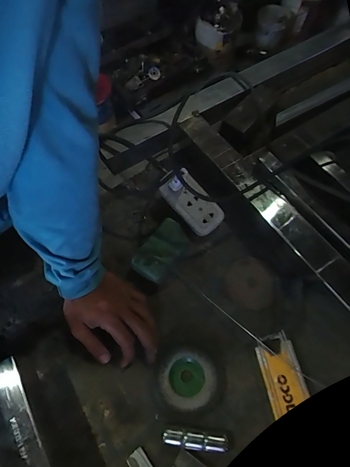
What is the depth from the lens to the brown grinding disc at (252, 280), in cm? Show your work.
Opposite edges: (249, 257), (249, 310)
True size across the view ~ 8.2 cm
Size in pixels = 310 - 257 = 53 px
Focal length ~ 290 px
Distance from the camera = focal length * true size / size in pixels = 290 * 8.2 / 53 = 44.9 cm
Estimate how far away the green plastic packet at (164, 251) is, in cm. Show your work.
Opposite edges: (179, 225), (139, 274)
True size across the view ~ 10.2 cm
Size in pixels = sqrt((179 - 139)**2 + (274 - 225)**2) = 63 px
Distance from the camera = focal length * true size / size in pixels = 290 * 10.2 / 63 = 47.0 cm
